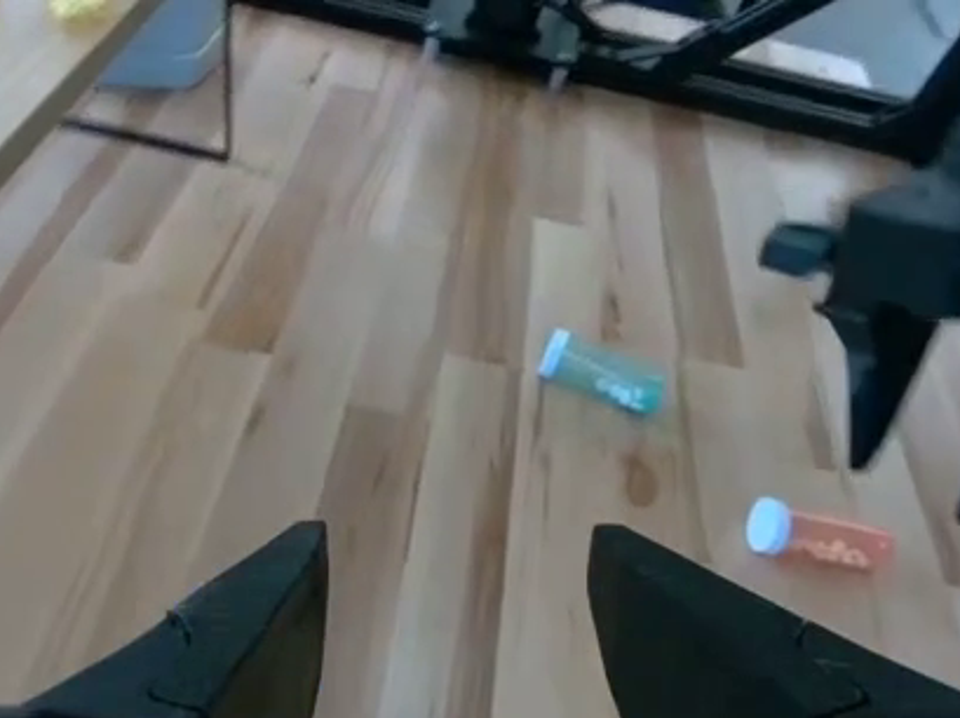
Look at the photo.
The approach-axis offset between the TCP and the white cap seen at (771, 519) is 22.7 centimeters.
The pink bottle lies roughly 32.4 centimeters from the fingertips.
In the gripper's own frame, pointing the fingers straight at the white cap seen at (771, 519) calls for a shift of 16.3 centimeters to the right and 10.8 centimeters down.
